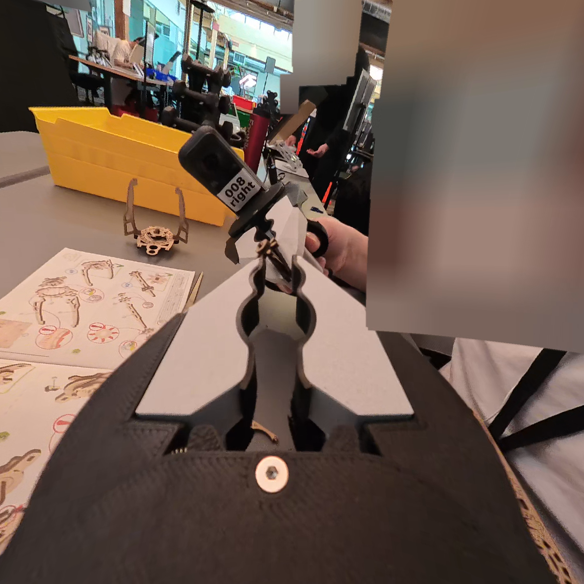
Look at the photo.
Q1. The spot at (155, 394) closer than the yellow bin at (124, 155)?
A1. Yes

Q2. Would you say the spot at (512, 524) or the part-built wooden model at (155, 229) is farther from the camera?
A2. The part-built wooden model at (155, 229)

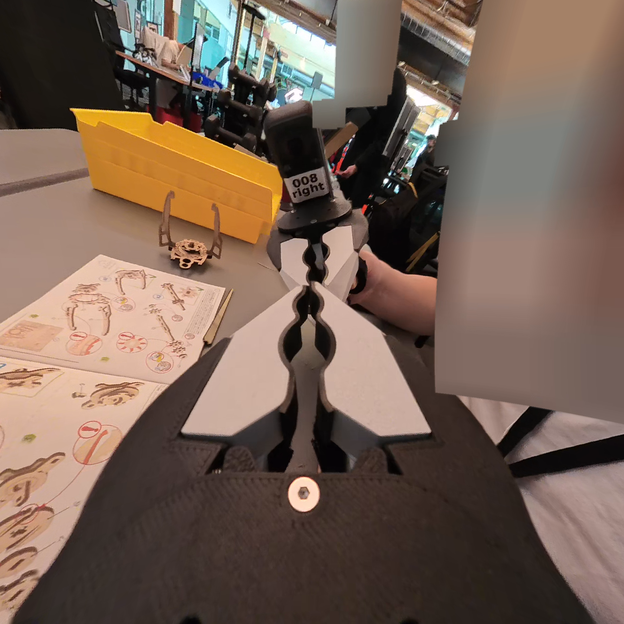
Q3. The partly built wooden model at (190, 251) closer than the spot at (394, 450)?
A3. No

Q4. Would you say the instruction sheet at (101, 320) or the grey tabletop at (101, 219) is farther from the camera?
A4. The grey tabletop

